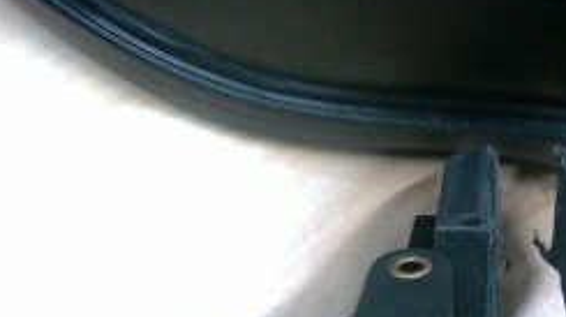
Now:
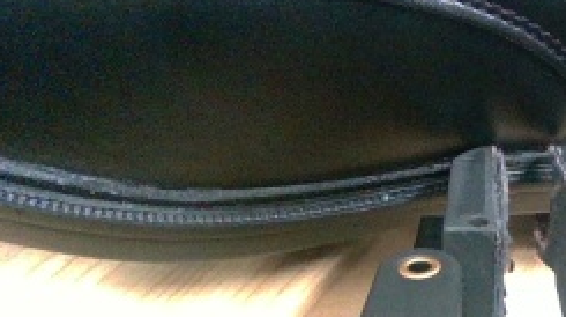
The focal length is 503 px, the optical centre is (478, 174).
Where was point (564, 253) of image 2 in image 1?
on the gripper
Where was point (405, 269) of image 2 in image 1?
on the gripper
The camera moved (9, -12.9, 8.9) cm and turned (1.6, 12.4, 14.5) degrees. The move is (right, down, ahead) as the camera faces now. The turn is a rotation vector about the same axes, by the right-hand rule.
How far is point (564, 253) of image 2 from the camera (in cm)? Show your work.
Same point in image 1: it moves with the camera, so can't triangulate
Estimated depth ≈ 9.0 cm
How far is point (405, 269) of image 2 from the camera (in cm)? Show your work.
Same point in image 1: it moves with the camera, so can't triangulate
Estimated depth ≈ 7.2 cm
